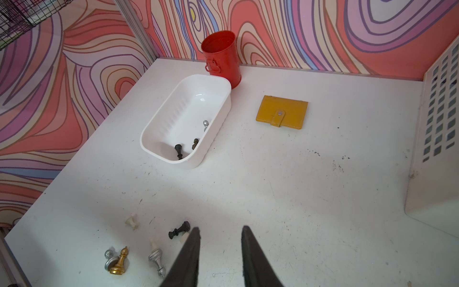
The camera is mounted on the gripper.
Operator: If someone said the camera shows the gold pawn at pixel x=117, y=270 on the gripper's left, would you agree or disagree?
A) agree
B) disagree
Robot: A) agree
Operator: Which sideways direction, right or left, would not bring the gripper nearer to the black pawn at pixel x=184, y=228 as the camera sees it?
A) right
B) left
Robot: A) right
